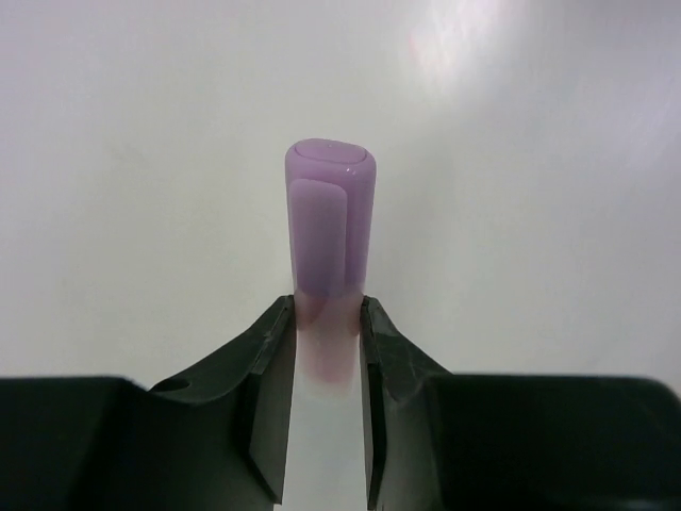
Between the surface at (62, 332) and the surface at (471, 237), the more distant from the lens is the surface at (62, 332).
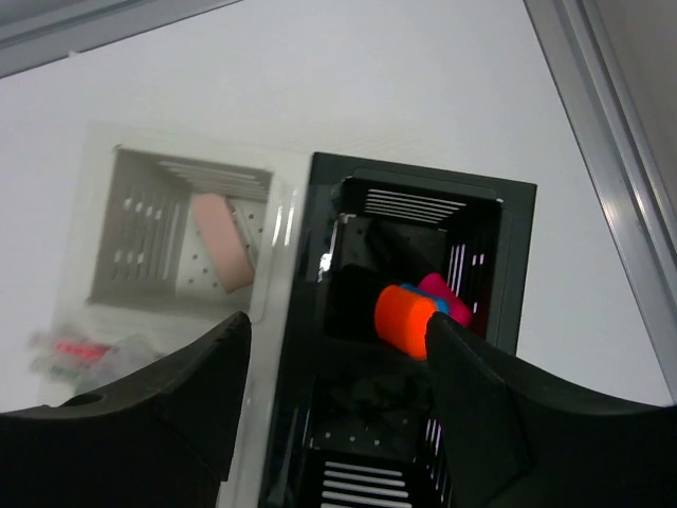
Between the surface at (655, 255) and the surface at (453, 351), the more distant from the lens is the surface at (655, 255).
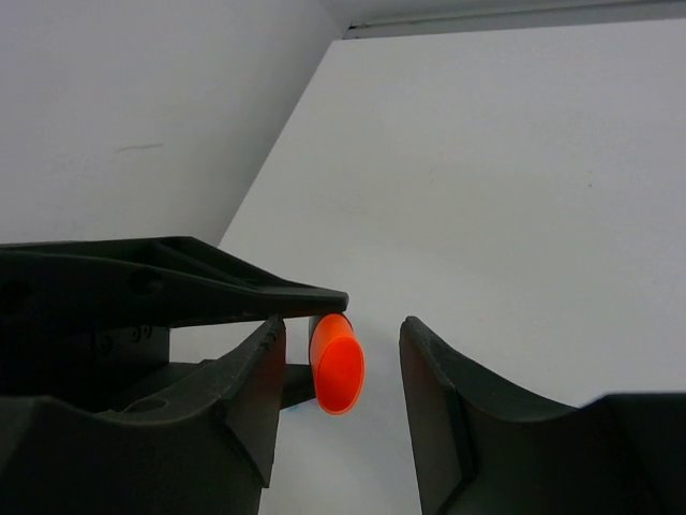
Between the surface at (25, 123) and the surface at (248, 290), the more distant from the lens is the surface at (25, 123).
